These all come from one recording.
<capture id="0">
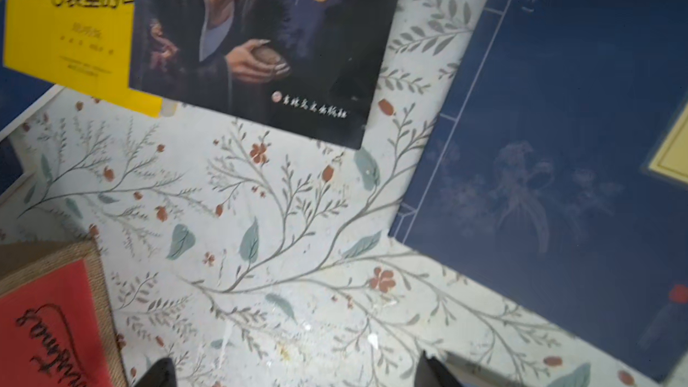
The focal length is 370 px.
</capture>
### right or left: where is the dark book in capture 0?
Right

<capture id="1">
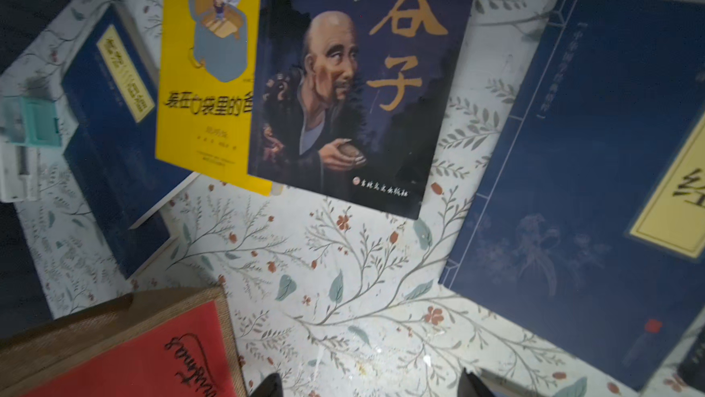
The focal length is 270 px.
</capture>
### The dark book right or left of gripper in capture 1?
Right

